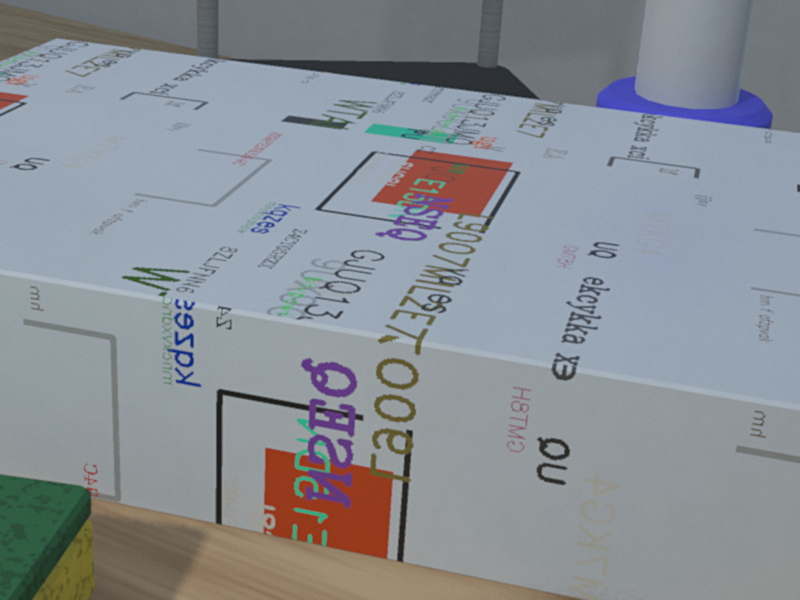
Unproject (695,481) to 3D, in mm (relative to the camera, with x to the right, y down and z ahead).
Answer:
(57, 35, 253)

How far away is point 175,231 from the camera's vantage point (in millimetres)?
302

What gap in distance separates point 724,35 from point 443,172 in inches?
7.26

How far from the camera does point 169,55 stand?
453 millimetres

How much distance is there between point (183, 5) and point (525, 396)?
11.772ft

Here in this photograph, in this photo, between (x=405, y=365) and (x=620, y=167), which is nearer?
(x=405, y=365)

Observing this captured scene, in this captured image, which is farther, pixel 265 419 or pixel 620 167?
pixel 620 167

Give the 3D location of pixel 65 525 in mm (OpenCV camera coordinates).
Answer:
(-61, 41, 241)

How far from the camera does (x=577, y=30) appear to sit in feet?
9.957

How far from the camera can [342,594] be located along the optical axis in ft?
0.876

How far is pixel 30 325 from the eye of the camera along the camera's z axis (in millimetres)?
279

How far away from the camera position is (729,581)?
259 mm

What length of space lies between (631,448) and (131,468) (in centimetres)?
10.9

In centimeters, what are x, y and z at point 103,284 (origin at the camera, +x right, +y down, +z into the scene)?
(-6.1, -0.3, 27.2)

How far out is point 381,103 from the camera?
41.3cm

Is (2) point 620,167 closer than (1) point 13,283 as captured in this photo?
No

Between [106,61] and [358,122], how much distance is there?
102 millimetres

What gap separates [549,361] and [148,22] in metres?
3.696

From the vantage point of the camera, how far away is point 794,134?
410 mm

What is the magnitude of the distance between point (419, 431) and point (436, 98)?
0.183m

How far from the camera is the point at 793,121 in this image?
2.818 meters
